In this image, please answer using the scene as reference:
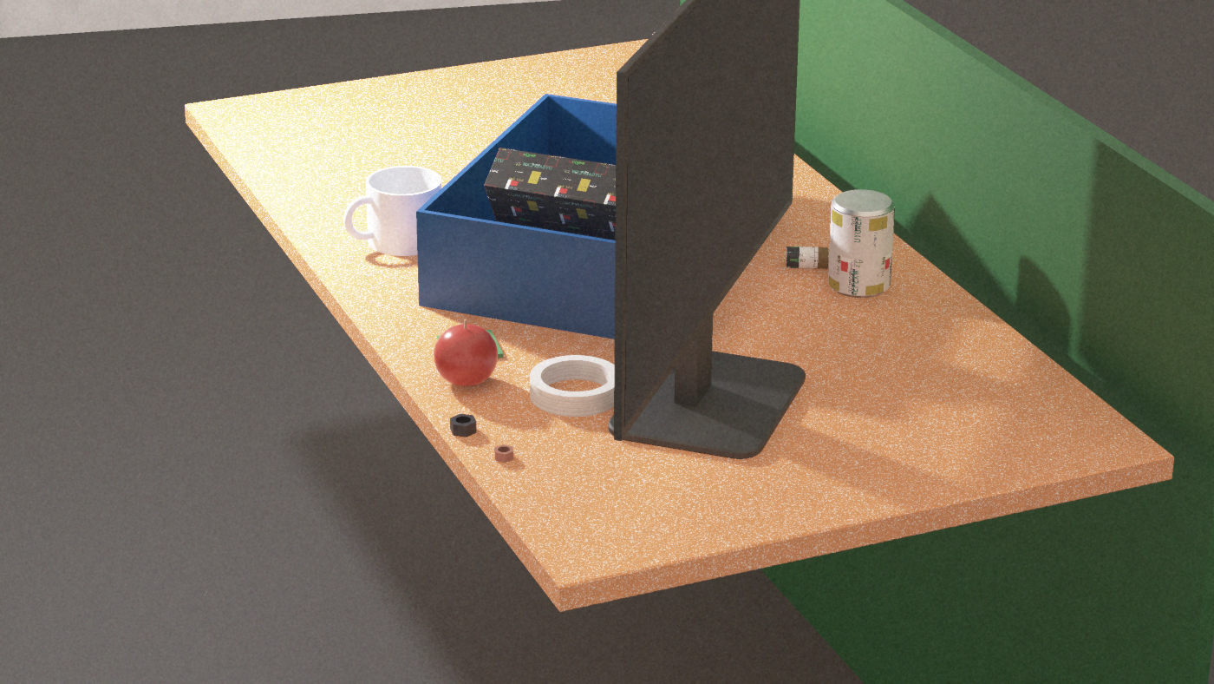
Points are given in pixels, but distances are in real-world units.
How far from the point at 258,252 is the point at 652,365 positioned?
8.156 ft

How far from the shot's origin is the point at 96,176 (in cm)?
548.1

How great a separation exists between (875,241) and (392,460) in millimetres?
1403

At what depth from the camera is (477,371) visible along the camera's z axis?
3040 millimetres

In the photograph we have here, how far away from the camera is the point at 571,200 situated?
10.446 ft

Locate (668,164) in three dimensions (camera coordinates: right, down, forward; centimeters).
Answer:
(6.0, -17.3, 273.0)

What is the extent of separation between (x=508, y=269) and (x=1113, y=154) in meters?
0.69

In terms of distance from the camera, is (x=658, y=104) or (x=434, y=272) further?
(x=434, y=272)

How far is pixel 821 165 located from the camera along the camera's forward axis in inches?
146.78

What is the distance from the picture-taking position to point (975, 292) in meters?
3.39

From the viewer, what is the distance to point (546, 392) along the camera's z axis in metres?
3.01

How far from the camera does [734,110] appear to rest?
2938mm

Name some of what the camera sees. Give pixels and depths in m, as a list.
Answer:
- nut (504, 453): 2.912 m

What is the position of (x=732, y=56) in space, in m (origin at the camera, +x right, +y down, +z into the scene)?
(0.130, -0.296, 2.896)

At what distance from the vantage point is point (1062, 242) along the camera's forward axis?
3.18 metres

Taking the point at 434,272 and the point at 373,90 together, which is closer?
the point at 434,272

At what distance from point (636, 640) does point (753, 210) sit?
107.3cm

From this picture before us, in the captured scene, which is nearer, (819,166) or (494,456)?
(494,456)
